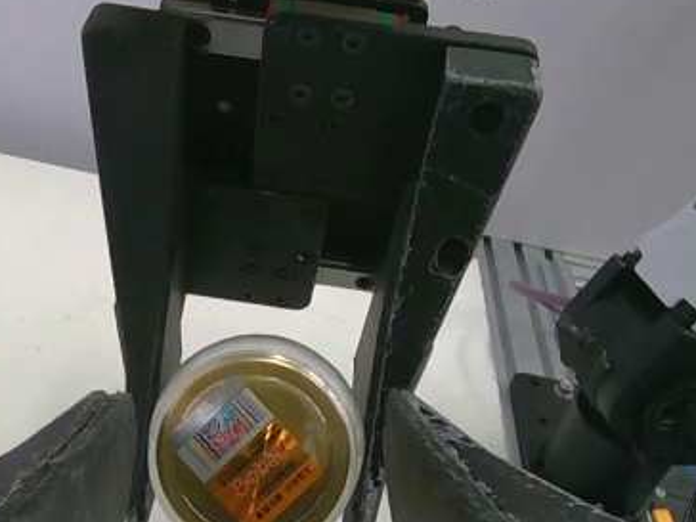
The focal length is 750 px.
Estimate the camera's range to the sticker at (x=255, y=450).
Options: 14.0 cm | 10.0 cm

14.0 cm

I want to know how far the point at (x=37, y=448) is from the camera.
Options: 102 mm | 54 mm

102 mm

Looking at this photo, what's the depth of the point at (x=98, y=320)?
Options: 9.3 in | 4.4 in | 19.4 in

19.4 in

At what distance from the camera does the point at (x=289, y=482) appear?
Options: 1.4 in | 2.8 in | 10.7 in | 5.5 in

5.5 in

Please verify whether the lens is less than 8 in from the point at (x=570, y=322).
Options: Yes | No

No

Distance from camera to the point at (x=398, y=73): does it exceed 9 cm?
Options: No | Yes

Yes

